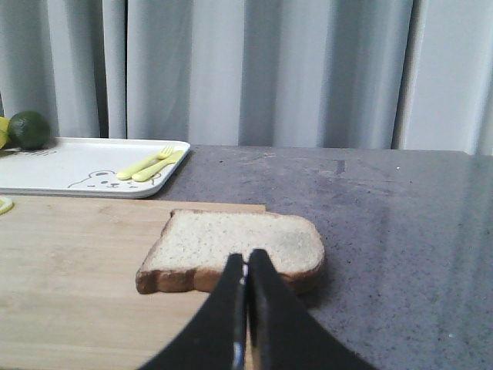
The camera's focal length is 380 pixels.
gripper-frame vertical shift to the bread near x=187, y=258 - 8.9 centimeters down
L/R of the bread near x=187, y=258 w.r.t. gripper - left
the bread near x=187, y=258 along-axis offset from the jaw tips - 15.0 centimeters
